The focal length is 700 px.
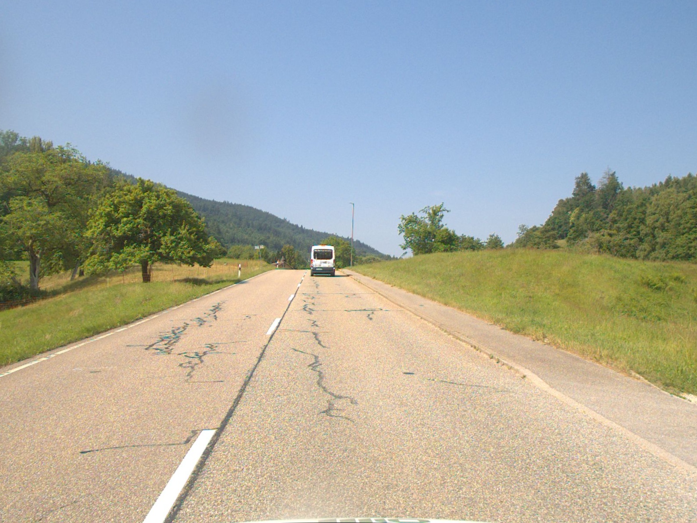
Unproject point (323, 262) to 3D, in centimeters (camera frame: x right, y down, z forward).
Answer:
(-204, 8, 5712)

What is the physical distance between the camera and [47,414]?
7492mm

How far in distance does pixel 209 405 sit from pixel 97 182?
5357 cm

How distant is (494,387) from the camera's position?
8.86 meters

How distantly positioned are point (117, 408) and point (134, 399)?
1.49 feet

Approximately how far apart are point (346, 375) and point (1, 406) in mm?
4197

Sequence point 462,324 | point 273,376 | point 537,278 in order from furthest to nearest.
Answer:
point 537,278
point 462,324
point 273,376

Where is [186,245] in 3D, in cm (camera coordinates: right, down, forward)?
(-941, -89, 4065)

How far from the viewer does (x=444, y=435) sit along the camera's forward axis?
20.9 ft

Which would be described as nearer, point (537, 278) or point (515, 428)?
point (515, 428)

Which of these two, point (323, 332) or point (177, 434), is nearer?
point (177, 434)

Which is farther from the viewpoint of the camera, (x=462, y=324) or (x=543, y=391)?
(x=462, y=324)

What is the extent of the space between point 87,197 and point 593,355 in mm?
63592

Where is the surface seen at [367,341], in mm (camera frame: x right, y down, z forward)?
(362, 1468, 13621)

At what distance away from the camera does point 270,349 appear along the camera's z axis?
39.9 ft

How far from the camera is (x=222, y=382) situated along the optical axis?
902 centimetres

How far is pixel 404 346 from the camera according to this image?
12824 mm

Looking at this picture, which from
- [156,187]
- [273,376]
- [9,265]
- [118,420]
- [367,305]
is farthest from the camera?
[9,265]

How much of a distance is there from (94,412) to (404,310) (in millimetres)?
15238

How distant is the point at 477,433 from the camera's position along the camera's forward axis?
21.2 feet

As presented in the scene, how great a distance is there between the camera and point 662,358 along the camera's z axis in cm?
1062

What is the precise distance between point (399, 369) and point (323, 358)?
5.07 ft

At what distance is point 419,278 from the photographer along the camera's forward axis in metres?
35.1
